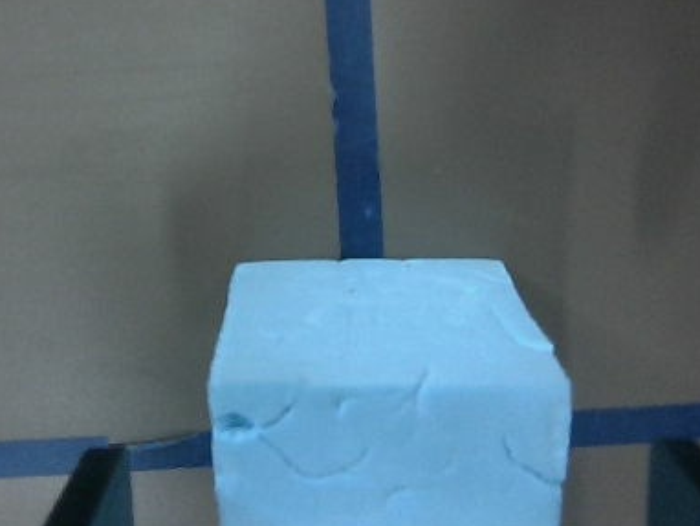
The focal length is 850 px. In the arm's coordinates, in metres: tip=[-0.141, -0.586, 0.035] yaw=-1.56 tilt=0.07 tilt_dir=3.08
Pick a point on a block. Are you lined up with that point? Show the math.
Block: pixel (389, 396)
Where the gripper would land: (384, 462)
Error right in the image ≈ 0.000 m
Error up in the image ≈ 0.023 m
Image right, in the arm's axes = (cos(yaw), sin(yaw)) = (cos(-1.56), sin(-1.56)) = (0.011, -1.000)
Image up, in the arm's axes = (-sin(yaw), cos(yaw)) = (1.000, 0.011)
Move = error right * image right + error up * image up = 0.000 * (0.011, -1.000) + 0.023 * (1.000, 0.011) = (0.023, 0.000) m
New position = tip + move = (-0.141, -0.586) + (0.023, 0.000) = (-0.118, -0.586) m
Length of the move = sqrt(0.023^2 + 0.000^2) = 0.023 m
Lined up (within 0.02 m)? 0.023 >= 0.02, so no
